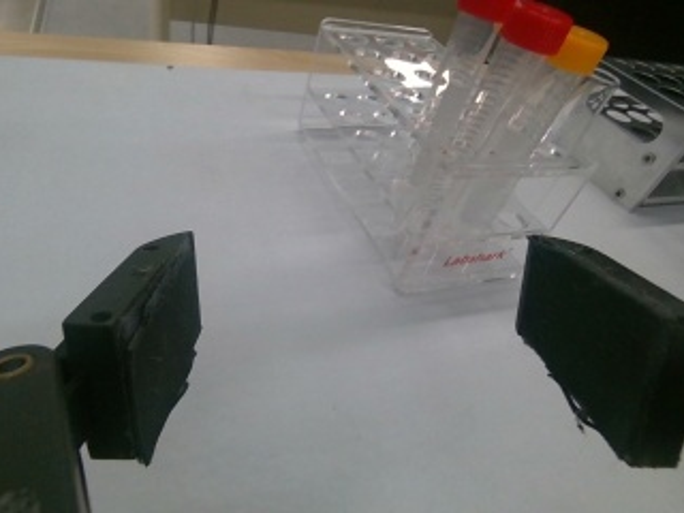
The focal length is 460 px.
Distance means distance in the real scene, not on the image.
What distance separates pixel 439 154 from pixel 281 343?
9.9 cm

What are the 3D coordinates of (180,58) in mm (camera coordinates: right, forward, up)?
(-145, 405, 178)

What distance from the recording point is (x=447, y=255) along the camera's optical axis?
21.9 cm

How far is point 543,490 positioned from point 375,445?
6.3cm

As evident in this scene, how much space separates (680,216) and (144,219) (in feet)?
1.245

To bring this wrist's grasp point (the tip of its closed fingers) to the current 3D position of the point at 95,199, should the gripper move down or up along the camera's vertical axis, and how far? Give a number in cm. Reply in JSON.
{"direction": "up", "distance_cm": 3.4}

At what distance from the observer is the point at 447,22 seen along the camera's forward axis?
5.565ft

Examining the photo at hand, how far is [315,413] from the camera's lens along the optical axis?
0.169 metres

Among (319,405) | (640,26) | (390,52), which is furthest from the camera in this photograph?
(640,26)

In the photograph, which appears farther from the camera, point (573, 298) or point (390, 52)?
point (390, 52)

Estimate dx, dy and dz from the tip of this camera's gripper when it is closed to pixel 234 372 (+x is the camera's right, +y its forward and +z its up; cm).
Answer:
(-4.3, 5.9, -3.7)

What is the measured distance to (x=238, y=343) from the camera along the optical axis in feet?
0.597

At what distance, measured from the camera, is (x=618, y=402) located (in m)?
0.080

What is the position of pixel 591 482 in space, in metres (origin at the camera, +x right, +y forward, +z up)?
(0.093, 0.179, -0.084)

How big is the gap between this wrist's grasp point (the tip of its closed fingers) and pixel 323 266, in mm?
115

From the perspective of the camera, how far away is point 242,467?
148mm

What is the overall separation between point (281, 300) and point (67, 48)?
1.075 ft

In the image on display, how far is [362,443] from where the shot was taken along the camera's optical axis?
0.165 meters

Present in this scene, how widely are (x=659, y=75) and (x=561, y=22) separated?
251 mm

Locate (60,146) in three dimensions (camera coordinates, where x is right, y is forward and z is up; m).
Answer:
(-0.155, 0.243, 0.061)

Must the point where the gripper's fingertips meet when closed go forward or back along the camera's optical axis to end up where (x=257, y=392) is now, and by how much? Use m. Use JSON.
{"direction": "forward", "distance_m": 0.056}

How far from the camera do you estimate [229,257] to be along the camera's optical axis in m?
0.215

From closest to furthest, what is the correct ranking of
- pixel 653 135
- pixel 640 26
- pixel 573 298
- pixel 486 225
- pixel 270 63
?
pixel 573 298, pixel 486 225, pixel 653 135, pixel 270 63, pixel 640 26

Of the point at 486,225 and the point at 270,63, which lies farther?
the point at 270,63

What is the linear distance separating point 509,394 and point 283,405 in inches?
3.81

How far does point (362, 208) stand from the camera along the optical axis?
10.59 inches

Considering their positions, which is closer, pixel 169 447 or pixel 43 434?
pixel 43 434
